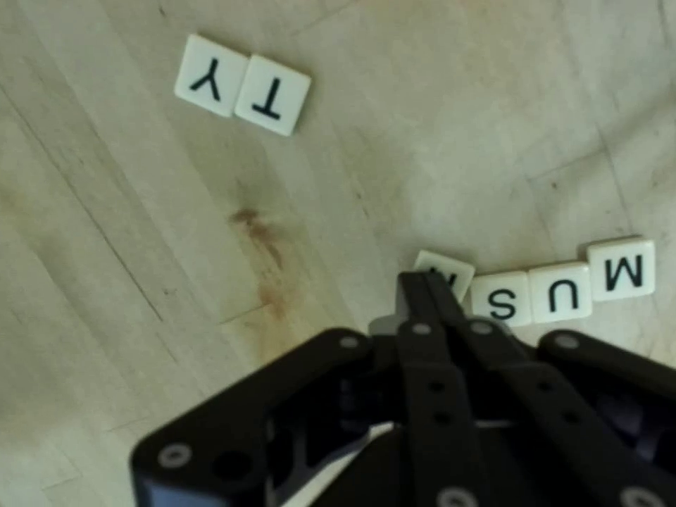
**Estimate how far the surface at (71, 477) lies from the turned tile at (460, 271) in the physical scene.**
roughly 186 millimeters

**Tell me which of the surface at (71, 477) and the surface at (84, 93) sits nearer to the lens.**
the surface at (84, 93)

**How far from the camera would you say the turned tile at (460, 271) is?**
roughly 169 millimeters

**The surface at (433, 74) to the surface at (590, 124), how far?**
roughly 48 millimeters

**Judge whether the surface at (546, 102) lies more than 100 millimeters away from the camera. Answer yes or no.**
yes

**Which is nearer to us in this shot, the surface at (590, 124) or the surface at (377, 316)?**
the surface at (590, 124)

